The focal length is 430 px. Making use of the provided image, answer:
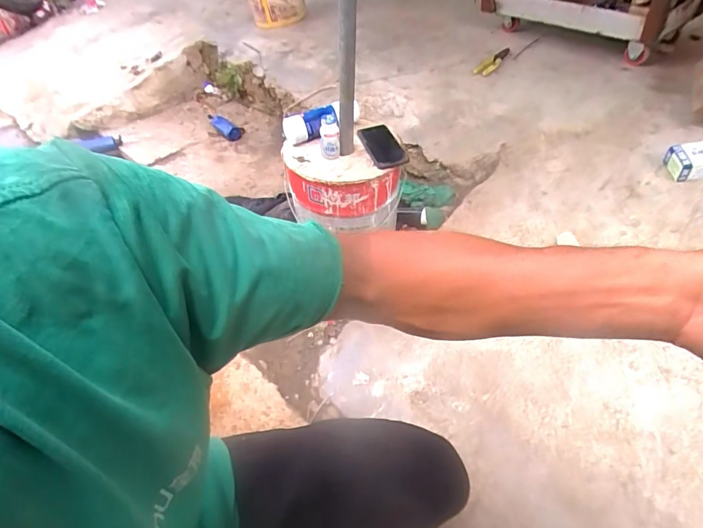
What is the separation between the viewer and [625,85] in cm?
138.9

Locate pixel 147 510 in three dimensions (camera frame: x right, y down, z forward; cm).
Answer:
(-11.0, 13.4, 23.1)

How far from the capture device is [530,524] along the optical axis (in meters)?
0.730

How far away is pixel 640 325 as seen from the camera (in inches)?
11.46

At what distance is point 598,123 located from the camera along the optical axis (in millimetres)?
1285

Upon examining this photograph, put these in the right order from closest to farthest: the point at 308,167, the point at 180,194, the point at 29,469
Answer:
1. the point at 29,469
2. the point at 180,194
3. the point at 308,167

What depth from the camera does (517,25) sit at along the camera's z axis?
1720 mm

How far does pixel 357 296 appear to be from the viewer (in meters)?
0.364

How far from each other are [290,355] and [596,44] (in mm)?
1510

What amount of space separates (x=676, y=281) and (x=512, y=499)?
0.634 m

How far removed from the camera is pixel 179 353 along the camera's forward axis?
248mm

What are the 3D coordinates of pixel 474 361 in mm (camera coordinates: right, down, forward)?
(263, 209, 913)

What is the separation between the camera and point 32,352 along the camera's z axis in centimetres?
17.9

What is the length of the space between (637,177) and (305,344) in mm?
955

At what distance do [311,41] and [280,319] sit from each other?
2.083 metres

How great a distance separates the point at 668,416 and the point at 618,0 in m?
1.472

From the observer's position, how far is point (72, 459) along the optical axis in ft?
0.619

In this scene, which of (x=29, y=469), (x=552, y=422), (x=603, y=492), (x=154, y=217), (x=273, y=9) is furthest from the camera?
(x=273, y=9)

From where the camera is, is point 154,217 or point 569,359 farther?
point 569,359

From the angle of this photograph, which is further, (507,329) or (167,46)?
(167,46)

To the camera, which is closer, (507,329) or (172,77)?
(507,329)

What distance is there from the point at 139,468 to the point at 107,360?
6.2 cm

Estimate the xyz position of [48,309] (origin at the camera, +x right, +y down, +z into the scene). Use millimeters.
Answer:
(-138, 21, 194)
